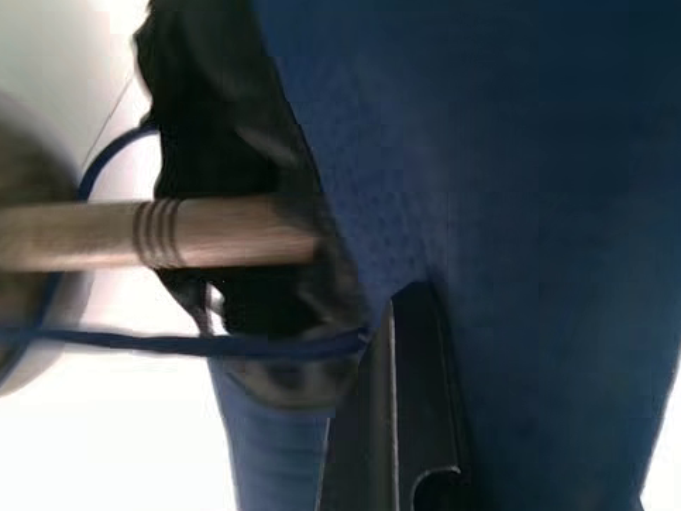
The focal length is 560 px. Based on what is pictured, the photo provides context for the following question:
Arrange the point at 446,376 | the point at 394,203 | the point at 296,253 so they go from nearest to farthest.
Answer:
the point at 446,376 → the point at 394,203 → the point at 296,253

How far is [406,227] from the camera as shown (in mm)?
95

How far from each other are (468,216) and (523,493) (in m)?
0.04

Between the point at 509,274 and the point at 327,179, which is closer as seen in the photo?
the point at 509,274

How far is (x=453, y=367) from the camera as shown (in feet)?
0.24

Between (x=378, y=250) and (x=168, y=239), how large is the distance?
0.08 metres

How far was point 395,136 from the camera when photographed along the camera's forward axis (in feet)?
0.31

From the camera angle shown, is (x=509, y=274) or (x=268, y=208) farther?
(x=268, y=208)

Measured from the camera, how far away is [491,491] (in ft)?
0.22

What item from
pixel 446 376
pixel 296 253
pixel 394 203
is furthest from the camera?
pixel 296 253

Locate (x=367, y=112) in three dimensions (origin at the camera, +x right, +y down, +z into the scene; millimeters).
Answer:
(5, -26, 101)

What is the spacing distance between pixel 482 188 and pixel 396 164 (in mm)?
19

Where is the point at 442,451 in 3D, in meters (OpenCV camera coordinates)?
(0.012, 0.022, 0.063)

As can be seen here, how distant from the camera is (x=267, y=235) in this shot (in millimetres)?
142

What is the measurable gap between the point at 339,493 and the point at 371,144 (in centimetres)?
6.1

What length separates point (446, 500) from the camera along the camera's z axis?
0.203ft

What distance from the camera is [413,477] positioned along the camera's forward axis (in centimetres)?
6.1

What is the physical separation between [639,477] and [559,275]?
2.8cm

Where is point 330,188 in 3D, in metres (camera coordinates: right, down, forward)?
(-0.002, -0.013, 0.112)

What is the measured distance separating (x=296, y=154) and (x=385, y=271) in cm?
3.9

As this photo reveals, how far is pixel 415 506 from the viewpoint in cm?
6.2

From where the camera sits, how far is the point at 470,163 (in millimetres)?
83
